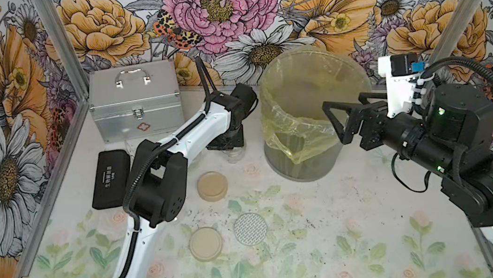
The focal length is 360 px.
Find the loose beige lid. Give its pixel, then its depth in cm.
(212, 186), 98.7 cm
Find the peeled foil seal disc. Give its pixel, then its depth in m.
(250, 228), 0.904 m
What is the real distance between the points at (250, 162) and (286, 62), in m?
0.313
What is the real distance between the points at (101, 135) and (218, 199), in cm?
40.3
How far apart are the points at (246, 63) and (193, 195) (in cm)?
47.7
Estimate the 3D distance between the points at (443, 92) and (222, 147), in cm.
57.3
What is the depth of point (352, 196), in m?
0.977
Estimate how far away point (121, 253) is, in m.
0.638
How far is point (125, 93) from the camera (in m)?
1.018
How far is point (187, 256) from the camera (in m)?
0.870
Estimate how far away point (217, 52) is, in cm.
115.8
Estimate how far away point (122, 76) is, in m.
1.034
